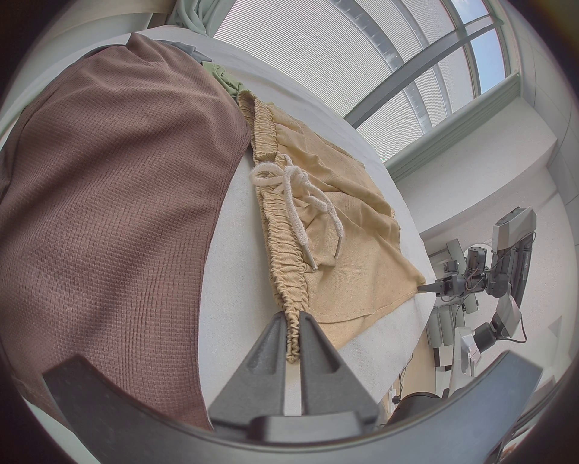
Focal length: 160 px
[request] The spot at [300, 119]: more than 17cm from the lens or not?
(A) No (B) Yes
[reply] B
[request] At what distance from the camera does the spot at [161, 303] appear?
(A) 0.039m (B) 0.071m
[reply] B
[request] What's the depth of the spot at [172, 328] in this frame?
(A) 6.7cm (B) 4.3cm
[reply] A
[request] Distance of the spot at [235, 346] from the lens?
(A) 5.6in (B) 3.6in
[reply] B
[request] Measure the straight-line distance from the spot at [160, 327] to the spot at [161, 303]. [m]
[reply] 0.014m
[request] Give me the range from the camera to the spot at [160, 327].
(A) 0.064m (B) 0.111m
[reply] A
